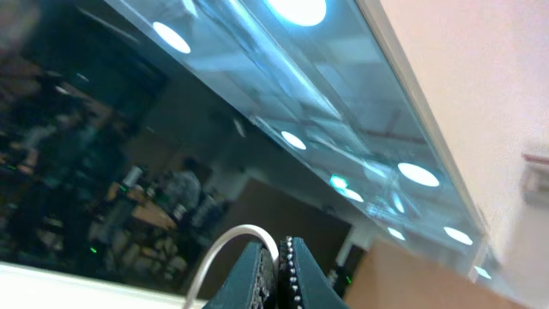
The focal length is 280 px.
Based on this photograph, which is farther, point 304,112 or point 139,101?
point 139,101

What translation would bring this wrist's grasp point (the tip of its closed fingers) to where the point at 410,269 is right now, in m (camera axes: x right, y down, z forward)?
(0.440, 0.340, 0.810)

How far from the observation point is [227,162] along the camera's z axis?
2567 mm

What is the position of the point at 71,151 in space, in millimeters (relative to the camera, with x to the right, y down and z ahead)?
(-1434, -24, 1929)

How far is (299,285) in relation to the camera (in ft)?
0.21

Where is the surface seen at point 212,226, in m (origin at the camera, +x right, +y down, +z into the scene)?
(-0.584, 0.649, 2.535)

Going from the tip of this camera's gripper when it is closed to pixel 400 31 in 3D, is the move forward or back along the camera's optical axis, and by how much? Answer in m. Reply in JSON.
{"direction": "forward", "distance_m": 0.826}

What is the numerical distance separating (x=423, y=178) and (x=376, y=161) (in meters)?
0.33

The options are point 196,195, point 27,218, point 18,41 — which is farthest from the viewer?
point 196,195

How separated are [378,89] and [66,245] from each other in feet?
7.51

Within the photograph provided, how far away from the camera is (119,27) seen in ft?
6.50

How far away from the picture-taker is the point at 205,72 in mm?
2112

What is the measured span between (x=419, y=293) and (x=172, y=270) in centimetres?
211.4

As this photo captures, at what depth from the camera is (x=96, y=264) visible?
2.08m

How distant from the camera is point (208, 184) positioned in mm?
2487

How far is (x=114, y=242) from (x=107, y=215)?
8.67 inches

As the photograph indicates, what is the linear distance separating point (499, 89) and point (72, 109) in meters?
2.67

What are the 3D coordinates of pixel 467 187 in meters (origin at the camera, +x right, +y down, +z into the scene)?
(1.102, 0.189, 1.595)

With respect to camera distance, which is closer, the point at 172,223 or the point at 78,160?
the point at 78,160

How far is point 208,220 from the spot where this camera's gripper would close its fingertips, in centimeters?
255.5

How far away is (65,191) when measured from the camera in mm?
1933

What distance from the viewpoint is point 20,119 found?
1.77m

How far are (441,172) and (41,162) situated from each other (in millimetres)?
2609

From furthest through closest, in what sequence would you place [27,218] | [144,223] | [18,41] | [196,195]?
[196,195]
[144,223]
[27,218]
[18,41]

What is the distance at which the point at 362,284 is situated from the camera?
0.97 m

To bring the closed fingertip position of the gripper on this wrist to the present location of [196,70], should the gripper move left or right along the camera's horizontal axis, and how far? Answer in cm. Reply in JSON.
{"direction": "left", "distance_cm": 62.7}
